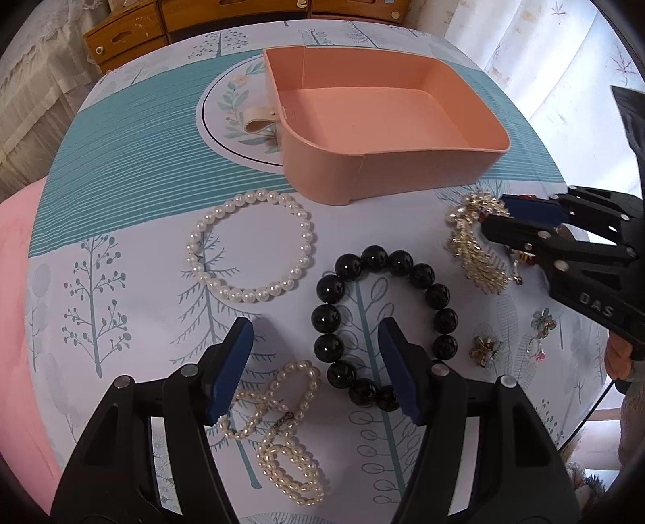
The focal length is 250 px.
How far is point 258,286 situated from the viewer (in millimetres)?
135

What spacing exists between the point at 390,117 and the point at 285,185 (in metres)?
0.116

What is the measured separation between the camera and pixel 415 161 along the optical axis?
12.5 centimetres

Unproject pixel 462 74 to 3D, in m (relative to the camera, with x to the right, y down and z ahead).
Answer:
(0.215, -0.263, 0.246)

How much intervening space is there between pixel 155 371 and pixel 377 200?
179mm

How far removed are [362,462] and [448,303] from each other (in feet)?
0.354

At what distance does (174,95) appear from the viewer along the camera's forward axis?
0.190m

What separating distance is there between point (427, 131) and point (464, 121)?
1.77 inches

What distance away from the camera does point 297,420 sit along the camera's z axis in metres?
0.111

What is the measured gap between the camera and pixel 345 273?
131 mm

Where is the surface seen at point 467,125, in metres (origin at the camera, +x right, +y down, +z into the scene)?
(0.141, -0.119, 0.177)

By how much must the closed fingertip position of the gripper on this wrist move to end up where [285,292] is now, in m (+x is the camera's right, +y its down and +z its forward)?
(-0.017, -0.013, 0.005)

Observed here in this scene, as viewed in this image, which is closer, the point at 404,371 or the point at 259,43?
the point at 404,371

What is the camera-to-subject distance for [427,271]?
132 mm

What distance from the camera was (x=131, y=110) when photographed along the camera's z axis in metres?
0.184

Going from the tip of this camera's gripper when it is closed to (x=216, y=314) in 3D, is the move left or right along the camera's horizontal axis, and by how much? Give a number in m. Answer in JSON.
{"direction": "left", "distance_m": 0.056}

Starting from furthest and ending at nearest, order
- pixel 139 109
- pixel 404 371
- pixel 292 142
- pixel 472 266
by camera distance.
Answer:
pixel 139 109
pixel 472 266
pixel 292 142
pixel 404 371

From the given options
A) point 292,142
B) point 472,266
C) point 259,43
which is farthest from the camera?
point 259,43

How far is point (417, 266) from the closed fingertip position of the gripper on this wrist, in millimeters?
64

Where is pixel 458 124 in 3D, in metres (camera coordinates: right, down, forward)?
(0.138, -0.125, 0.188)

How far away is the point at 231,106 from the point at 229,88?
0.033 meters

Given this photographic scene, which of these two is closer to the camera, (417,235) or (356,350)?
(356,350)

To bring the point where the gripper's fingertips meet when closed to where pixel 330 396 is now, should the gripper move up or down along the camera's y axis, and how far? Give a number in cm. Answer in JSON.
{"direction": "down", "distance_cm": 4.2}

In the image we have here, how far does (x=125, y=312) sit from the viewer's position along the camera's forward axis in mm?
123

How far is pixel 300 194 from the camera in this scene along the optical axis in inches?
6.09

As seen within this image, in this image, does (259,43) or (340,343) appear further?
(259,43)

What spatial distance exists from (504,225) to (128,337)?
9.75 inches
